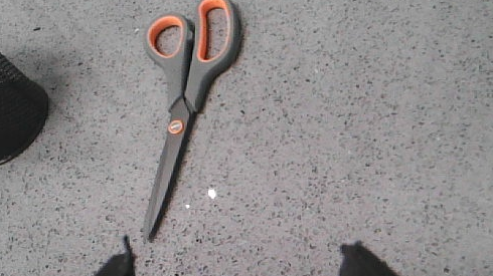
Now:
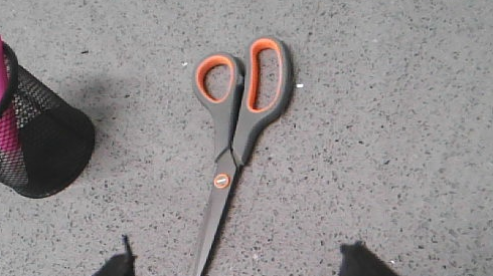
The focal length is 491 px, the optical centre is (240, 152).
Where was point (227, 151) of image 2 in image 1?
[180, 99]
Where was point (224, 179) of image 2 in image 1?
[178, 124]
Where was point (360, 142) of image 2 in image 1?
[307, 80]
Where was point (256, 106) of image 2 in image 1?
[206, 57]
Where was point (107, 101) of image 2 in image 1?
[60, 71]
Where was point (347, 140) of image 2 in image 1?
[295, 80]
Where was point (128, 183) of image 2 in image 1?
[83, 142]
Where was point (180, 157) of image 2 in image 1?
[135, 112]
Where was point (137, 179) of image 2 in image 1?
[92, 137]
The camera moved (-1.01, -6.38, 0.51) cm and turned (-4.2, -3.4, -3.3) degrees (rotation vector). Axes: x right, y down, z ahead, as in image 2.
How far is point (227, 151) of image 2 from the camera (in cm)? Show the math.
Match in image 1: (180, 99)
Lens distortion: small
Corrected for the turn = (180, 99) rotated by (4.2, 3.4, 3.3) degrees = (213, 60)
Shift in y = 60 - 151 = -91 px
Pixels from centre = 60 - 152 = -92 px
Depth = (focal length × move down - pixels from centre × move ahead) / shift = (491 × (-6.38) - (-92) × 0.51) / (-91) = (-3132.58 - (-46.92)) / (-91) = -3085.66 / (-91) = 33.9 cm
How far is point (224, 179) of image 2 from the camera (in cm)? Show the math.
Match in image 1: (178, 124)
Lens distortion: small
Corrected for the turn = (178, 124) rotated by (4.2, 3.4, 3.3) degrees = (210, 85)
Shift in y = 85 - 179 = -94 px
Pixels from centre = 85 - 152 = -67 px
Depth = (focal length × move down - pixels from centre × move ahead) / shift = (491 × (-6.38) - (-67) × 0.51) / (-94) = (-3132.58 - (-34.17)) / (-94) = -3098.41 / (-94) = 33.0 cm
